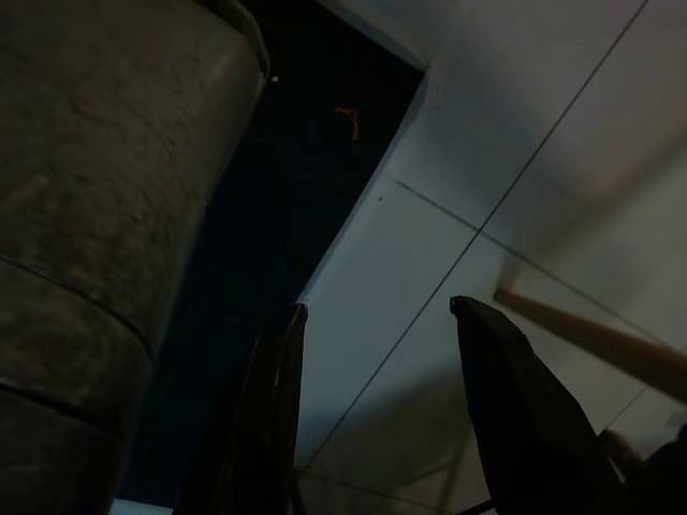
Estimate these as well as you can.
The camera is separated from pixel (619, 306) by 76.0 cm.
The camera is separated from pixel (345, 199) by 61.5 cm.
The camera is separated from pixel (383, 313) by 76.6 cm.
